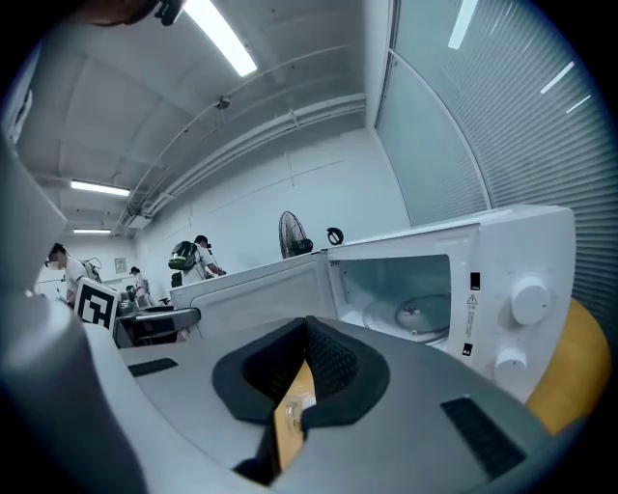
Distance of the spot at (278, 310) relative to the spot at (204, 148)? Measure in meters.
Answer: 3.29 meters or so.
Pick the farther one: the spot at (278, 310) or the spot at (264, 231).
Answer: I'd go with the spot at (264, 231).
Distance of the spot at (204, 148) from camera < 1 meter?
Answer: No
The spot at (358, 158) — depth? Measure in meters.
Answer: About 1.81 meters.
